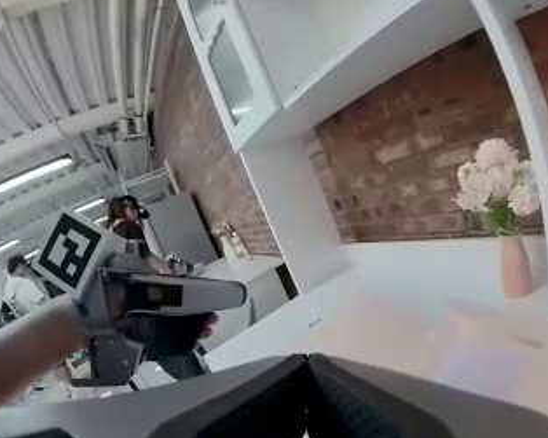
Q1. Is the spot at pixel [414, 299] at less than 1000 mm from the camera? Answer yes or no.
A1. yes

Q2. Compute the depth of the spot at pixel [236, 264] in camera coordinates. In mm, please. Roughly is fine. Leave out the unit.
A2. 1899

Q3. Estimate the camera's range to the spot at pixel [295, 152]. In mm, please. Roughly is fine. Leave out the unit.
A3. 888

